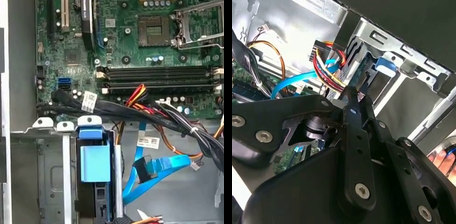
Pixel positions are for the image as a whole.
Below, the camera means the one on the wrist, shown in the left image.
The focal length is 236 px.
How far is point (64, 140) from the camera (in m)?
0.174
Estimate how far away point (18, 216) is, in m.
0.231
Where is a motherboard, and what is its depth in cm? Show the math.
Location: (144, 41)
Edges: (36, 56), (220, 56)
Apparent size = 220 - 36 = 184 px
Actual size ≈ 24.2 cm
Depth = focal length * actual size / apparent size = 236 * 24.2 / 184 = 31.0 cm
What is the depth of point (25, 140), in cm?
26.7
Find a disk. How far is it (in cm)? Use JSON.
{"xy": [95, 171], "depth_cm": 17.0}
